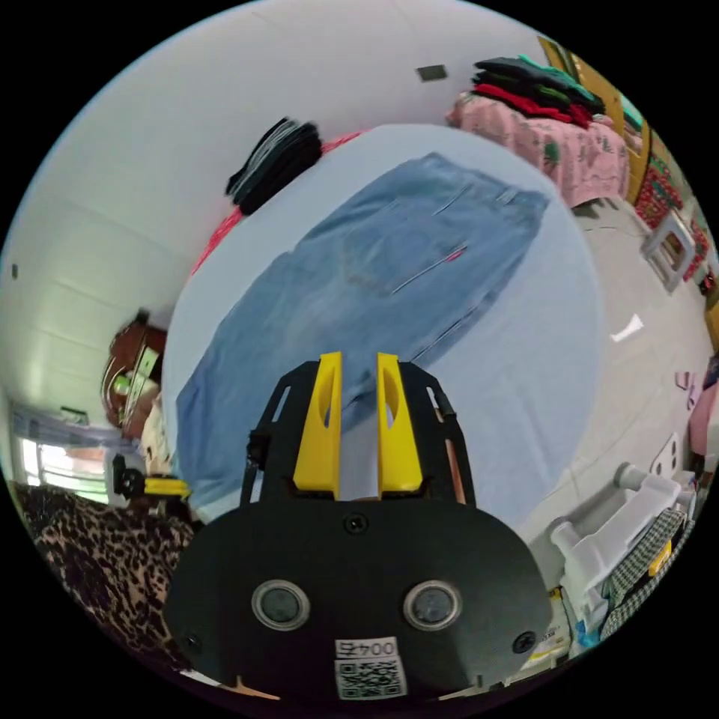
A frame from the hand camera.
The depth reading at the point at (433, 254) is 253 mm.
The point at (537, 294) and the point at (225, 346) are 598 mm apart.
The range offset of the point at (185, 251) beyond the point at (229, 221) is 189 mm.
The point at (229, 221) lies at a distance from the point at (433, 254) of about 1035 mm.
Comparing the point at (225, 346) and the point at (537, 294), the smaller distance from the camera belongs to the point at (537, 294).
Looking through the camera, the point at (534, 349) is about 191 mm away.
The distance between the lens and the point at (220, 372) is 443 mm.
